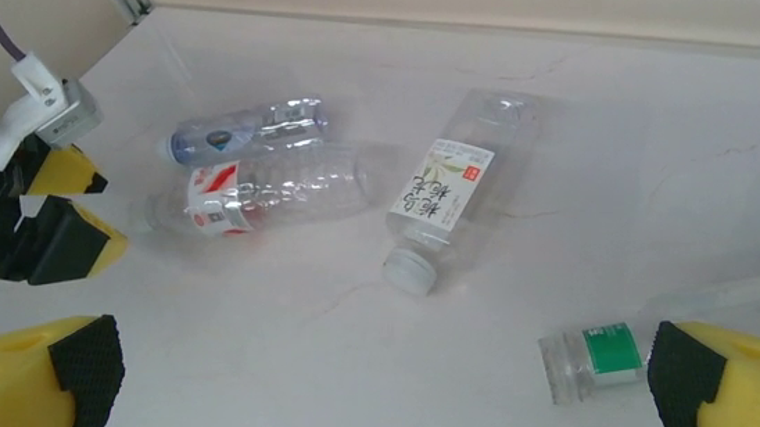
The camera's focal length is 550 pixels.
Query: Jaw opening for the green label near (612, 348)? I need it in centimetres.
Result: For the green label near (612, 348), the width is 2.7 cm.
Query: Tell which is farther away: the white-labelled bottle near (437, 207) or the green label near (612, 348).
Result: In terms of distance to the camera, between the white-labelled bottle near (437, 207) and the green label near (612, 348) the larger belongs to the white-labelled bottle.
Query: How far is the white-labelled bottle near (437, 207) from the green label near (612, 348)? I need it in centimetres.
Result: The Euclidean distance from the white-labelled bottle near (437, 207) to the green label near (612, 348) measures 15.4 cm.
